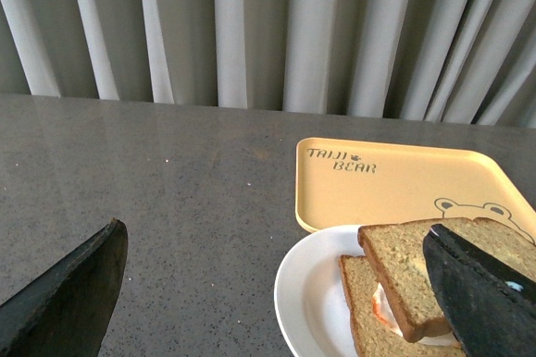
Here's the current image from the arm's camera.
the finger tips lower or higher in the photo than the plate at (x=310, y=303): Higher
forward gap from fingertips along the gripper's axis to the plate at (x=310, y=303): 15.3 cm
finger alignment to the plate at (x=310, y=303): Right: 5.8 cm / down: 22.5 cm
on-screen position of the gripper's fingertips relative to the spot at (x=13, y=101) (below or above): Below
